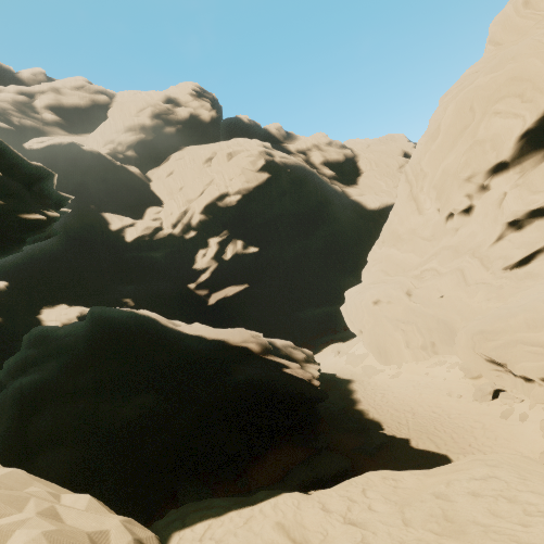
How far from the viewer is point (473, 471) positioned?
683 centimetres

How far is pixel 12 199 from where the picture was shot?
11.3 metres

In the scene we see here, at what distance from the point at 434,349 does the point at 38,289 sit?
44.0 meters

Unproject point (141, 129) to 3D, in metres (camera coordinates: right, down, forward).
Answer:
(-26.89, -29.38, 68.10)

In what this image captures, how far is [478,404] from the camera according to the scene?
2048 centimetres

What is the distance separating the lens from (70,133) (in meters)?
70.9

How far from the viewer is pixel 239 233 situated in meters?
57.4

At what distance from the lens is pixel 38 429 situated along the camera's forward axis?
1656cm

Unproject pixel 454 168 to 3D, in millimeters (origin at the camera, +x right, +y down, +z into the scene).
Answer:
(14042, -8102, 27135)

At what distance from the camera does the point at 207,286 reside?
5447 centimetres

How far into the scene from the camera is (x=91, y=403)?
17385 mm

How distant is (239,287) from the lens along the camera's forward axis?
55709mm

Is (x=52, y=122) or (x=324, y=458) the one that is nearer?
(x=324, y=458)

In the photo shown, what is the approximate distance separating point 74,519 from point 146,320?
60.7 feet

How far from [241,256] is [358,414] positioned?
3702 cm

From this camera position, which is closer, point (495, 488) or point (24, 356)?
point (495, 488)

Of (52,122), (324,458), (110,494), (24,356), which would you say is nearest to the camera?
(110,494)

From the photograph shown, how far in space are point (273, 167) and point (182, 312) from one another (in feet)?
102

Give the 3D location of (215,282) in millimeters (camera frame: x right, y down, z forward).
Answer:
(-9196, 1525, 55493)

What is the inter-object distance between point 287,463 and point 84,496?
1461 centimetres

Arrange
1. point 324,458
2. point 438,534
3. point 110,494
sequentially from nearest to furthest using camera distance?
point 438,534 < point 110,494 < point 324,458

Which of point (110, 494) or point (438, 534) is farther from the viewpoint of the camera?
point (110, 494)

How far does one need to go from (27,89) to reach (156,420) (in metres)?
89.3
